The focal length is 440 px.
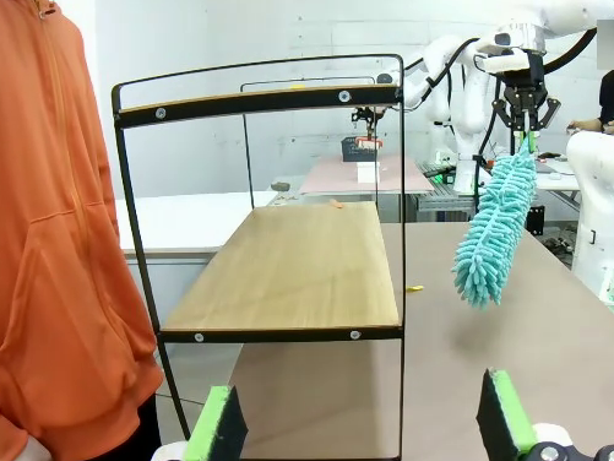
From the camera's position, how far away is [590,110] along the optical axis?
326.6 cm

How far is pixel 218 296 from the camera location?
405 millimetres

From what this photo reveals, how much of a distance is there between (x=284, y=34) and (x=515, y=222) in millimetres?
3273

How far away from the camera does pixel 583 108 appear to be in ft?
10.723

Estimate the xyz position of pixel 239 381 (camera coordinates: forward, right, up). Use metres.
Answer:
(0.533, -0.087, -0.190)

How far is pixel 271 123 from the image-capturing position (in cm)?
361.2

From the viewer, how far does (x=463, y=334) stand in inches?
23.35

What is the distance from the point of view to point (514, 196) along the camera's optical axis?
0.567 m

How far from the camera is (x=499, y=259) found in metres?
0.513

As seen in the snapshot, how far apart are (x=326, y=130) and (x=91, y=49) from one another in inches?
86.51

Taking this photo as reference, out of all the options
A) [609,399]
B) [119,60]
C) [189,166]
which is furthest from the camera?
[189,166]

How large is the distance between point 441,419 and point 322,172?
79.79 inches

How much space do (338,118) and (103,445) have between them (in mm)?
3331

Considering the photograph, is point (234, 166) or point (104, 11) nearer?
point (104, 11)

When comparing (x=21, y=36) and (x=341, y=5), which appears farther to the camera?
(x=341, y=5)

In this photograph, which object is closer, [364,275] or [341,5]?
[364,275]

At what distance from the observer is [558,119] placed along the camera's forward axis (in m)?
3.332

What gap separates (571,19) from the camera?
59.7 cm

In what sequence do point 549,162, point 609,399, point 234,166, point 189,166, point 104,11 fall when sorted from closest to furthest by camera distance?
point 609,399
point 104,11
point 549,162
point 189,166
point 234,166

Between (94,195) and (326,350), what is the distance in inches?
15.17

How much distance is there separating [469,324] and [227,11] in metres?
3.479

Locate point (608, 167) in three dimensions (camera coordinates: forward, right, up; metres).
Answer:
(0.810, 0.656, 0.154)

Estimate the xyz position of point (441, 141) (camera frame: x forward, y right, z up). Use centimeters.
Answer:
(294.4, 92.8, 63.1)
